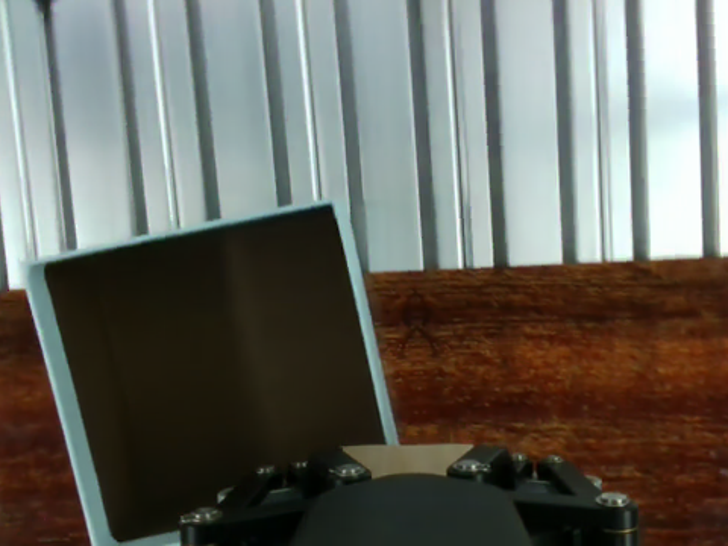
the depth at pixel column 631, row 446, in cm? Answer in JSON.
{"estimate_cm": 39.0}
How far from the camera would you say pixel column 254, row 116 is, in cm? Answer in JSON.
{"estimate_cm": 38.9}
I need to know if pixel column 214, row 258 is closer than 50 cm to the camera. Answer in JSON.
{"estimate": true}
Quick one: depth of pixel column 639, row 82, in cm? Answer in JSON.
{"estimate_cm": 37.7}
What is the depth value of pixel column 452, row 173, in cm? Answer in JSON.
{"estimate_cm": 38.6}
